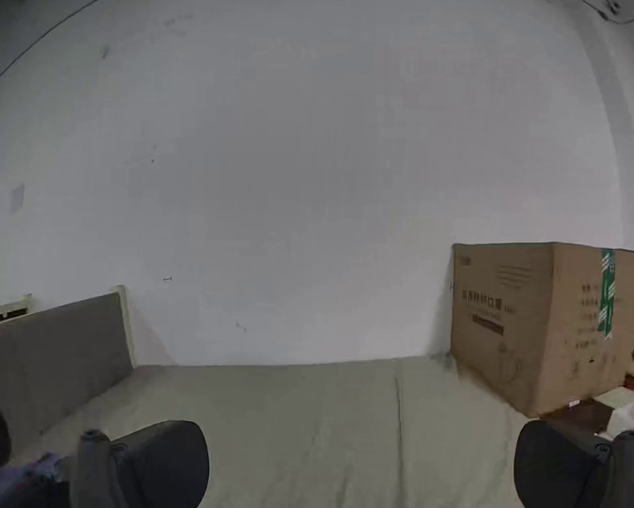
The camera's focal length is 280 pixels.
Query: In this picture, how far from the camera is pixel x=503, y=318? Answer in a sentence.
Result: Pixel x=503, y=318 has a depth from the camera of 0.724 m.
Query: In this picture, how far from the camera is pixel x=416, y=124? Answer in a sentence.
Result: Pixel x=416, y=124 has a depth from the camera of 1.102 m.
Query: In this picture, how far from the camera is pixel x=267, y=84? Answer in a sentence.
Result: Pixel x=267, y=84 has a depth from the camera of 1.113 m.
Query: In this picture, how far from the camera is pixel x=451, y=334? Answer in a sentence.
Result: Pixel x=451, y=334 has a depth from the camera of 1.104 m.
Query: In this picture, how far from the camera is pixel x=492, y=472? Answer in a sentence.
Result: Pixel x=492, y=472 has a depth from the camera of 0.363 m.
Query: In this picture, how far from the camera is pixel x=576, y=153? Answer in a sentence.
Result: Pixel x=576, y=153 has a depth from the camera of 1.058 m.
